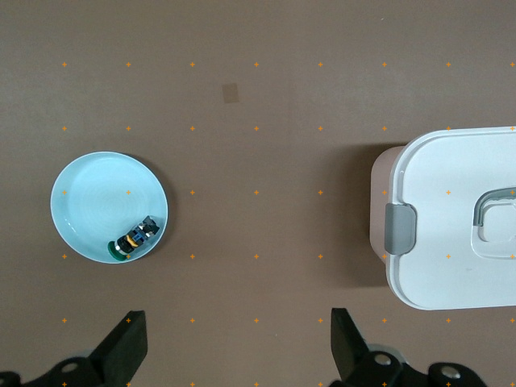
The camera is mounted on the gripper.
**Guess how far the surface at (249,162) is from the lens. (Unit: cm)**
51.5 centimeters

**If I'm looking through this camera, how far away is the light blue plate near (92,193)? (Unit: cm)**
51.3 centimeters

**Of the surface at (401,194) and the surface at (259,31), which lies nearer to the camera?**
the surface at (401,194)

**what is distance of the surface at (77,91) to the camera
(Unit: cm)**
48.5 centimeters

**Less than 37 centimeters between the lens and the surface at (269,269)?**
no

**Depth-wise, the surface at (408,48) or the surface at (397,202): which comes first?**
the surface at (397,202)

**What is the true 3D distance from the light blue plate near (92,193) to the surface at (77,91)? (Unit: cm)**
16.3 centimeters

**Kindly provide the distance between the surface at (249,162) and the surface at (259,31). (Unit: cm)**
20.1 centimeters

